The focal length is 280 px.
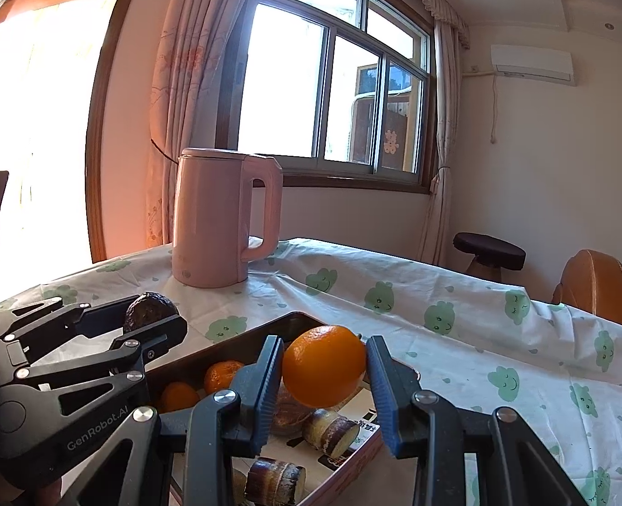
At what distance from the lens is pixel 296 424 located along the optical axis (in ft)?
0.552

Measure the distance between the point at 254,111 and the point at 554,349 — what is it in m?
1.403

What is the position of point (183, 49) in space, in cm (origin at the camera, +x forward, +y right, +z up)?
(73.9, -47.1, 75.0)

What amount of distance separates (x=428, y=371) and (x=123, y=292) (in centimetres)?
44.4

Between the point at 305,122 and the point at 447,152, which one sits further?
the point at 447,152

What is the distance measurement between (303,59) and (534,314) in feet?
5.143

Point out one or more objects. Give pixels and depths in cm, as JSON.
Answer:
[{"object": "dark stool", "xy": [489, 246], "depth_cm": 169.4}, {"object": "tray", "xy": [319, 492], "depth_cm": 10.6}]

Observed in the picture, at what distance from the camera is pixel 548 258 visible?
1.686 metres

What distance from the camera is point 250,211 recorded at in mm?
443

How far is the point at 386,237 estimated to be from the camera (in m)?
1.968

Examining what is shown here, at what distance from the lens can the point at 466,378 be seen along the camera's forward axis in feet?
0.825

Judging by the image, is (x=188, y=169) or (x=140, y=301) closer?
(x=140, y=301)

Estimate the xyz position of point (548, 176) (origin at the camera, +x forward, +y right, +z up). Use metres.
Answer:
(1.603, 1.929, 0.678)

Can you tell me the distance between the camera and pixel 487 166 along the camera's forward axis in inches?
79.54

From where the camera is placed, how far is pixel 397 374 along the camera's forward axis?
0.279 ft

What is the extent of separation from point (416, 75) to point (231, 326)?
235.9cm

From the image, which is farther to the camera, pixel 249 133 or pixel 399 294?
pixel 249 133

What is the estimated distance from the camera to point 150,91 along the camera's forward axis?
787 millimetres
